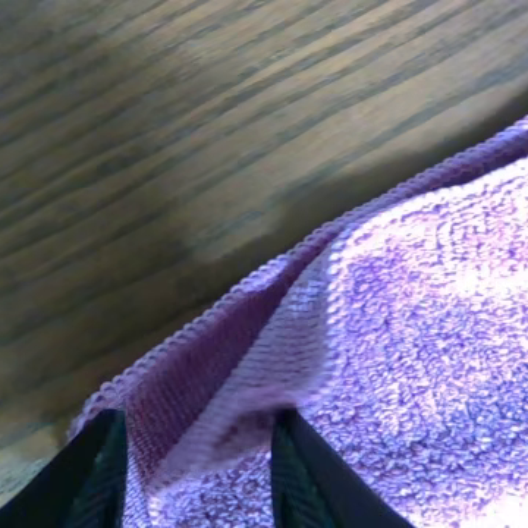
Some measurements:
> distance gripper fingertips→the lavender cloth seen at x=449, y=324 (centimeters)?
6.9 cm
